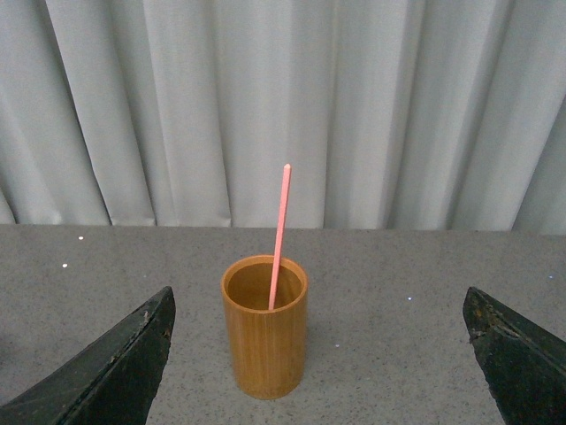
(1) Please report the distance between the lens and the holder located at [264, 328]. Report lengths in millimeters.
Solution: 313 millimeters, roughly.
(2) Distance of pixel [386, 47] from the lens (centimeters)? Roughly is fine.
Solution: Depth: 50 centimeters.
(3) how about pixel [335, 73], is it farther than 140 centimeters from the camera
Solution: Nope
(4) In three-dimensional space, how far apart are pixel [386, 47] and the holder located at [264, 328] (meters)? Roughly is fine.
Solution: Straight line: 0.43 meters.
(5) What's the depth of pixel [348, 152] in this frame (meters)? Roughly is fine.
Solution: Depth: 0.62 meters.
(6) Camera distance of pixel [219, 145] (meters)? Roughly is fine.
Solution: Estimated at 0.58 meters.
